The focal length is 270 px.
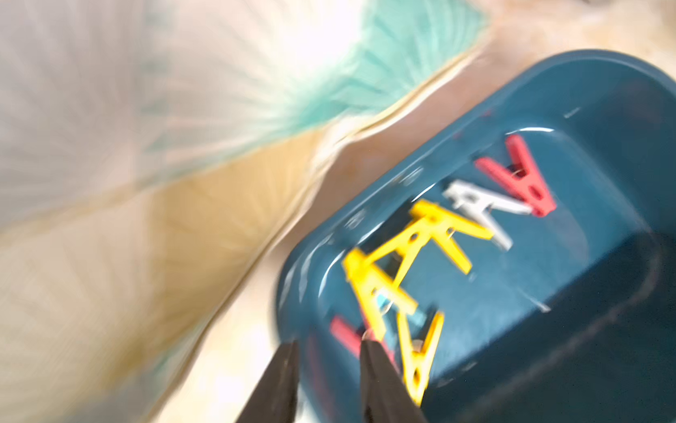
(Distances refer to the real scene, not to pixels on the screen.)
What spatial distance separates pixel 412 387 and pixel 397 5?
8.42 inches

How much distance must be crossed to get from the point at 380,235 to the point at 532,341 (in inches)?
4.77

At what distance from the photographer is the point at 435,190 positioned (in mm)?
212

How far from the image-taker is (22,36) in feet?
0.261

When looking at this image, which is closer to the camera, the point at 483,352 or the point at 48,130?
the point at 48,130

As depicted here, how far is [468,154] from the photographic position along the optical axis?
8.22 inches

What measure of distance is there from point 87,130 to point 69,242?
0.037m

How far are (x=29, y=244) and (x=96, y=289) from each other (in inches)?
0.95

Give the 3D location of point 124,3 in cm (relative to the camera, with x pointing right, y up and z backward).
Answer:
(-7.0, 6.3, -8.3)

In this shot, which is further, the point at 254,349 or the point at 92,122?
the point at 254,349

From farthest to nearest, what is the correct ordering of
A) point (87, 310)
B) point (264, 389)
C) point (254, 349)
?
point (254, 349), point (87, 310), point (264, 389)

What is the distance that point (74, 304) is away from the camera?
0.096m

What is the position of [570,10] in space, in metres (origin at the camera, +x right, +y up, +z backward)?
(0.183, 0.149, -0.219)

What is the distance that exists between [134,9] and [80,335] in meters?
0.110

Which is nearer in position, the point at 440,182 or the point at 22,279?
the point at 22,279

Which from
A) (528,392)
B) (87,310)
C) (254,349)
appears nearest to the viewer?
(87,310)

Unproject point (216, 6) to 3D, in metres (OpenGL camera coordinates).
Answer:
(-0.041, 0.065, -0.088)

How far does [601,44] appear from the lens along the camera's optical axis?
0.214m

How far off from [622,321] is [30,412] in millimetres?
315

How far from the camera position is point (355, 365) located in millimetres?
202

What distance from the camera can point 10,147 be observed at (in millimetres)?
82

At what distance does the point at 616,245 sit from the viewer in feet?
0.650

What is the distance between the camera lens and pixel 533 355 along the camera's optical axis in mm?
196
